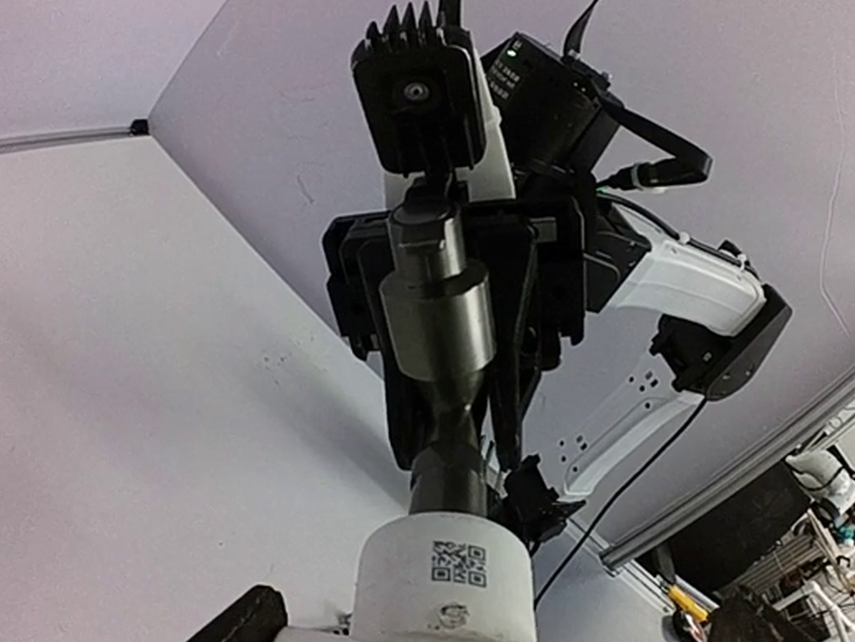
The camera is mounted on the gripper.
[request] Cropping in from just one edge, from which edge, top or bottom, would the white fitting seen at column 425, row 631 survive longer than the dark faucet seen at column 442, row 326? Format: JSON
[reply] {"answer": "top"}
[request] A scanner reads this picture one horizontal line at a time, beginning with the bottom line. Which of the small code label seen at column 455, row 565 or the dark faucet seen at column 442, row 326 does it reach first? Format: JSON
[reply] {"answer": "the small code label"}
